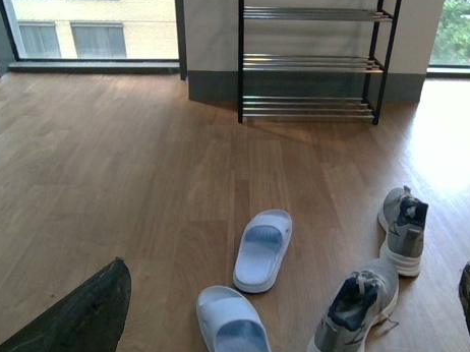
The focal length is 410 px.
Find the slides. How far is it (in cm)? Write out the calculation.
Pixel: (262, 250)
Endpoints: (240, 242), (283, 258)
Size in the image = √((283 - 240)² + (258 - 242)²) = 46 px
Physical size ≈ 9.3 cm
Distance from the camera = focal length · physical size / size in the image = 410 · 9.3 / 46 = 82.9 cm
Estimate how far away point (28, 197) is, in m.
1.020
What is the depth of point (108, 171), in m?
1.135
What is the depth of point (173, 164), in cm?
116.8
